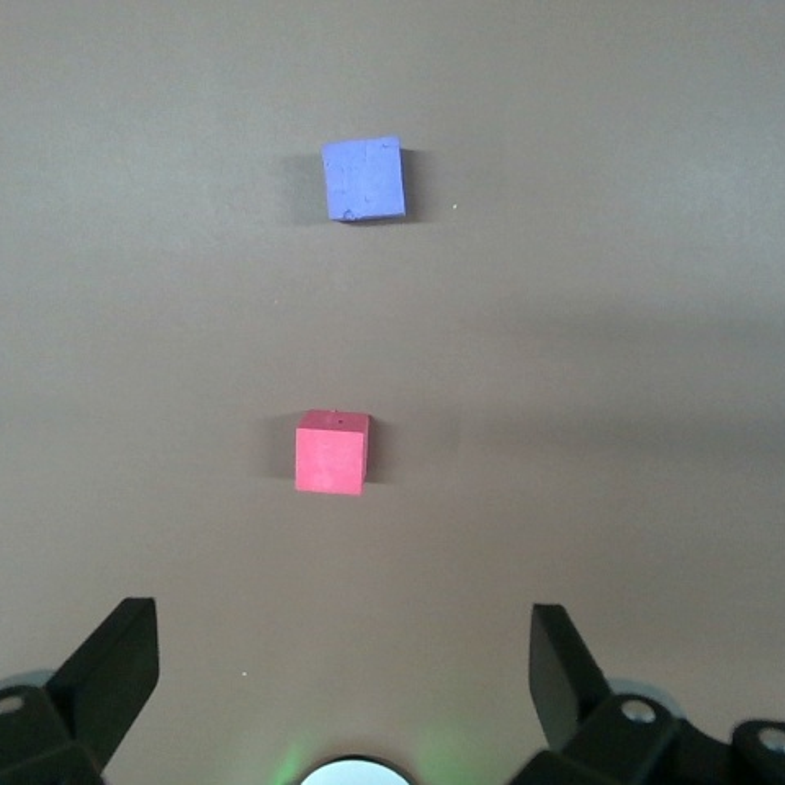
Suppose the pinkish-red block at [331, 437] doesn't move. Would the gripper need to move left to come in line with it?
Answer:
yes
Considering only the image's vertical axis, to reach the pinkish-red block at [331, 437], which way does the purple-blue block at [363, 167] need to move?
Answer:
down
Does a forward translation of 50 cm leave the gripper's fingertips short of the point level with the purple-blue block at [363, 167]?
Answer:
no
